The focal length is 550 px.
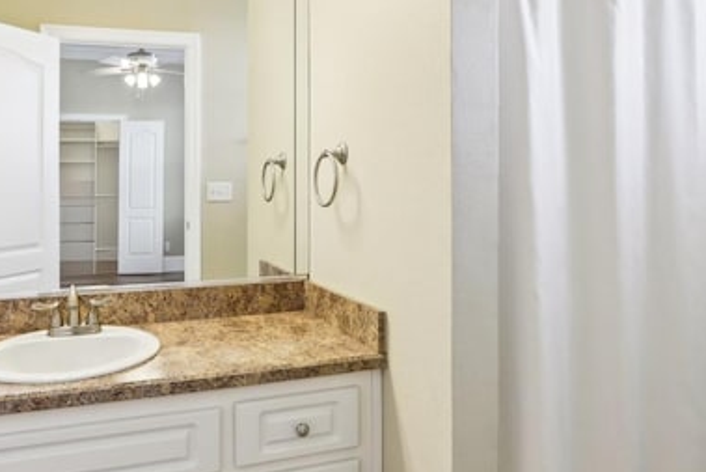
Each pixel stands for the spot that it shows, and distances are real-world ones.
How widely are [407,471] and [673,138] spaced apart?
1.09 m

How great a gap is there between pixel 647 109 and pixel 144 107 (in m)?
1.44

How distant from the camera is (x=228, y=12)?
1.77 m

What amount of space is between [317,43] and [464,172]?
81 centimetres

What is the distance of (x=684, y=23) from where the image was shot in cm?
156

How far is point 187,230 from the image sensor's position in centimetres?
179

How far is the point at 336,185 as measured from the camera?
168 centimetres

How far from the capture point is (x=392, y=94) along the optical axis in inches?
55.0

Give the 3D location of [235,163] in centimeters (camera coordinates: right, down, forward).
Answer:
(-41, -25, 187)

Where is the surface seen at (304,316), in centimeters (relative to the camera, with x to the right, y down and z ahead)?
(-17, 26, 188)

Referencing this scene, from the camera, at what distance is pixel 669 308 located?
5.38ft

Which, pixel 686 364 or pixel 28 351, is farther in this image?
pixel 686 364

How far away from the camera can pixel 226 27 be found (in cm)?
178

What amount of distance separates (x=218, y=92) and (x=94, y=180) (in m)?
0.51

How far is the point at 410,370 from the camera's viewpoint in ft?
4.64

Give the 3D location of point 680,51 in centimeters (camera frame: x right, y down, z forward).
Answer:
(84, -49, 157)

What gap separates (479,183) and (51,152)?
1266mm

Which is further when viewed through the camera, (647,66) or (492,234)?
(647,66)

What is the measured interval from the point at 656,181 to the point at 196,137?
1335 mm

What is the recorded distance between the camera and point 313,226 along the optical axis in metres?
1.86
